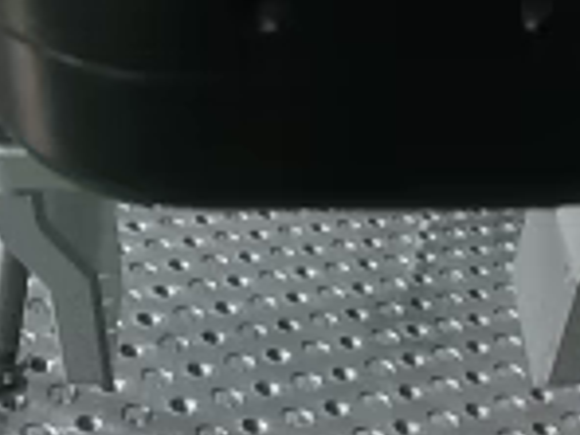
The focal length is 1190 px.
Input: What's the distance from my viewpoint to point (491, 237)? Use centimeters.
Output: ~46.8 centimeters.
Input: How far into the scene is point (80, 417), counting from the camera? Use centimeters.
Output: ~29.7 centimeters.
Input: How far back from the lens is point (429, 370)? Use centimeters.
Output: ~36.1 centimeters.
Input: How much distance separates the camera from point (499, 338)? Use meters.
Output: ~0.395 meters.
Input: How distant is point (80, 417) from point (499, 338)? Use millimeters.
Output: ~157 millimeters.
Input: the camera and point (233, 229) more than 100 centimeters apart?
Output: Nope.
